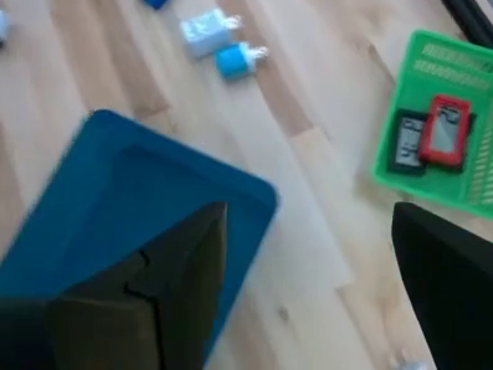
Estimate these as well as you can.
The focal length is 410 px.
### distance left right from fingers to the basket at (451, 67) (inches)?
6.5in right

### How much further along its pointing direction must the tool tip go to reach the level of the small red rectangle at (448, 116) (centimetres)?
about 27.0cm

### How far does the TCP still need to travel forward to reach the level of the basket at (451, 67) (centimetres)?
about 30.7cm

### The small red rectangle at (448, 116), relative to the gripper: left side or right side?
right

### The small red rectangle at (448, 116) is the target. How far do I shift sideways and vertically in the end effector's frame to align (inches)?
6.1in right, 1.9in down

